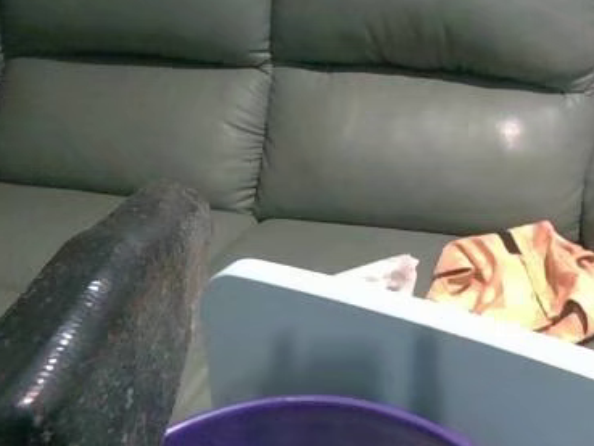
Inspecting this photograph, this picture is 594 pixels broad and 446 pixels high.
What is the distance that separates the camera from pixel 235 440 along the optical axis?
423 millimetres

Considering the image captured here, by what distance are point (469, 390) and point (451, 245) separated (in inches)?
17.08

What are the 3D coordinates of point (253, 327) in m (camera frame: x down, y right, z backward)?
(0.076, -0.031, -0.492)

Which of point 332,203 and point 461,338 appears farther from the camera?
point 332,203

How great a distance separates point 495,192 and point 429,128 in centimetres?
13.4

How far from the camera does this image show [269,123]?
40.72 inches

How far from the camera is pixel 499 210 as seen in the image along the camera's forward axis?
91.2cm

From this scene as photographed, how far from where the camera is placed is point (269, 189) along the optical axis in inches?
40.01

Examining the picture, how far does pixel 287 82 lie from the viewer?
1.027 metres

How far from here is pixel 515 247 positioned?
83.7 cm

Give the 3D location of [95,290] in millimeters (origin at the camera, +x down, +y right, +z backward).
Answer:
(7, -21, -70)

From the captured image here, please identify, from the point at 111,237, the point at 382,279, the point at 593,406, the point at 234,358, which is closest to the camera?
the point at 111,237

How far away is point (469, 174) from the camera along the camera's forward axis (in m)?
0.916

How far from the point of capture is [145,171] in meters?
1.044

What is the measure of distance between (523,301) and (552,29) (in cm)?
40.0

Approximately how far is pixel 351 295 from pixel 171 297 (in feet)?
1.206

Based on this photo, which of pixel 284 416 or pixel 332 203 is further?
pixel 332 203

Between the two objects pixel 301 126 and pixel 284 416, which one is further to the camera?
pixel 301 126

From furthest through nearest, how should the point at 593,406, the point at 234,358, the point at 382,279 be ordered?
the point at 382,279
the point at 234,358
the point at 593,406

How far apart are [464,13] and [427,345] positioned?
62.6 centimetres

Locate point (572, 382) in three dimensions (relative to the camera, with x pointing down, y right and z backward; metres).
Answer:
(0.096, 0.166, -0.385)

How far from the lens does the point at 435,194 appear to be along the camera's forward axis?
0.926 metres

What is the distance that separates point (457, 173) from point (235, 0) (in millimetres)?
435
